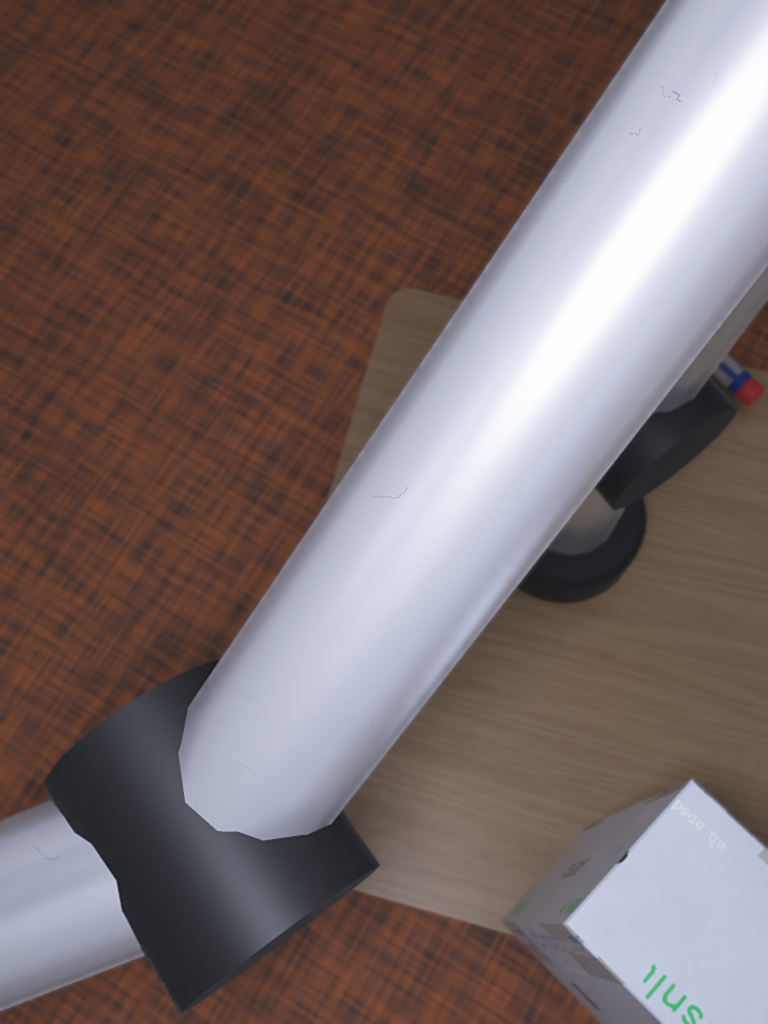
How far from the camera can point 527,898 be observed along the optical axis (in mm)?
519

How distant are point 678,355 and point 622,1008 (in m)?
0.27

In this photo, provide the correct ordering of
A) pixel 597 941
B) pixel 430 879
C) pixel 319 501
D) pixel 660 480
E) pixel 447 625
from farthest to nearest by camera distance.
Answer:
pixel 319 501, pixel 430 879, pixel 660 480, pixel 597 941, pixel 447 625

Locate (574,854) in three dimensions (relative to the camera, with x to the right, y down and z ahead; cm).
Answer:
(8.1, 14.6, 49.6)

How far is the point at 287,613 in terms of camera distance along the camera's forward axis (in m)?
0.26

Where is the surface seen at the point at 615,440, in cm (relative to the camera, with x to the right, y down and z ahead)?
(4.6, -1.4, 23.2)

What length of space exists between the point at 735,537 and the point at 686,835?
0.912 feet

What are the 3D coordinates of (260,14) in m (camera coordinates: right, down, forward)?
(-0.077, -0.310, 0.722)

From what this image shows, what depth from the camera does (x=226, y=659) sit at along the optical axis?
0.27 m

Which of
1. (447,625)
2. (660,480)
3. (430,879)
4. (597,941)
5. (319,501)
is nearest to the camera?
(447,625)

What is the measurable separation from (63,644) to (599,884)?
1.092ft

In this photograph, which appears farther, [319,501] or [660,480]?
[319,501]

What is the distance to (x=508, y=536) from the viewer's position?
9.33 inches

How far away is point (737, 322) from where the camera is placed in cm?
36.6

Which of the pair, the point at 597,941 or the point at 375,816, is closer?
the point at 597,941

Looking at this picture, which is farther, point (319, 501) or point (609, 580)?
point (319, 501)

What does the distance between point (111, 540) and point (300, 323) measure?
16.0 cm

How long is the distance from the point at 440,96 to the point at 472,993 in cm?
50.2

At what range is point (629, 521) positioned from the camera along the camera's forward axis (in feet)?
1.88

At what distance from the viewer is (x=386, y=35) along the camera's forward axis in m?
0.72

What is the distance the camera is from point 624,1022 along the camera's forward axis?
433 millimetres

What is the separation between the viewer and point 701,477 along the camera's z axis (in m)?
0.62

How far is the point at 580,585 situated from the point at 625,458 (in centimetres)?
15.5
